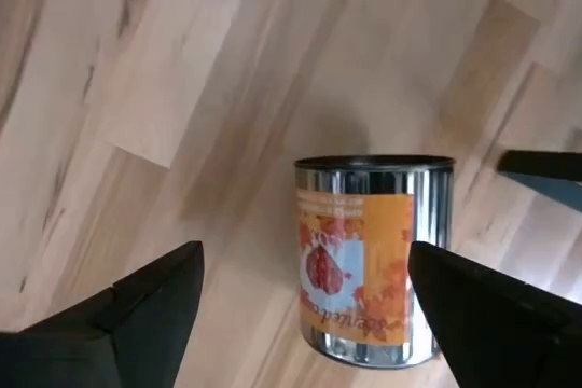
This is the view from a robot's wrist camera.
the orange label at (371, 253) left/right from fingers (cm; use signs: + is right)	+2.7
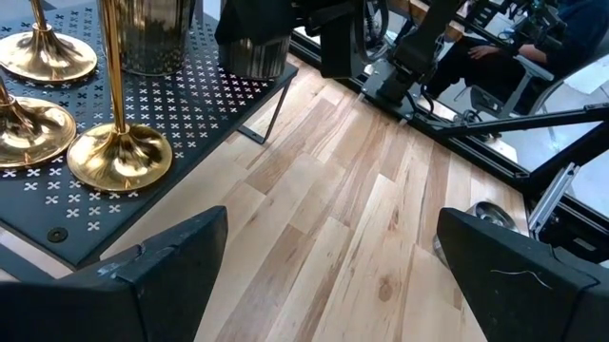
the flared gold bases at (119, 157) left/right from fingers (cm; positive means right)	-14.0
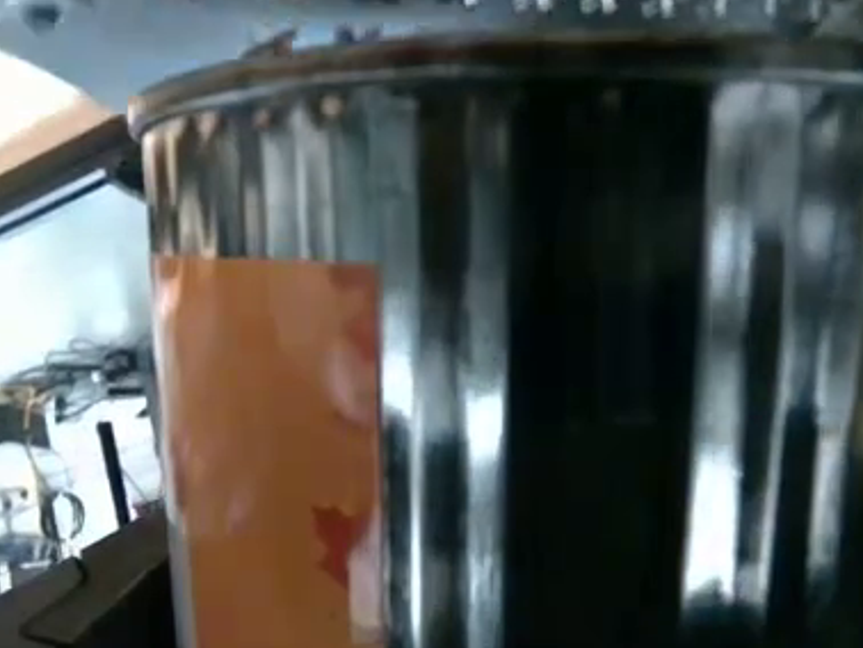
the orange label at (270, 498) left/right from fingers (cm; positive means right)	-2.6
